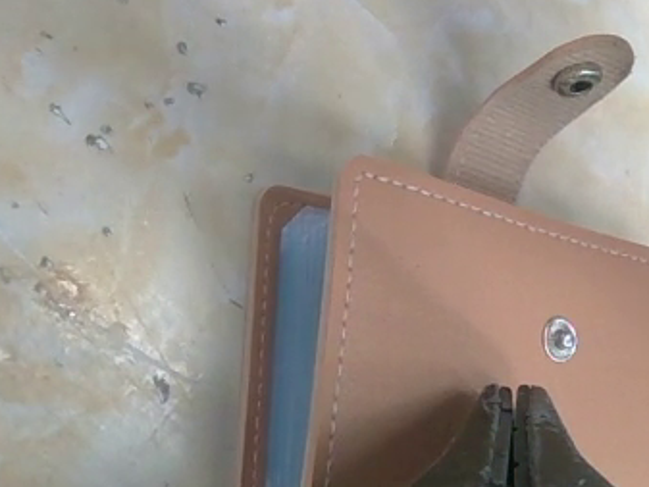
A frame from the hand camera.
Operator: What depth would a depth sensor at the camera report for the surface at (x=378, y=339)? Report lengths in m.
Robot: 0.14 meters
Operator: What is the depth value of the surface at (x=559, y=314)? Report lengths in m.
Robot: 0.16 meters
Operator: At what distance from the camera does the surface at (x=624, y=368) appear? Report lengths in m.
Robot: 0.16 meters
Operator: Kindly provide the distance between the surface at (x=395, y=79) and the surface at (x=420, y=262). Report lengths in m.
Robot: 0.06 meters
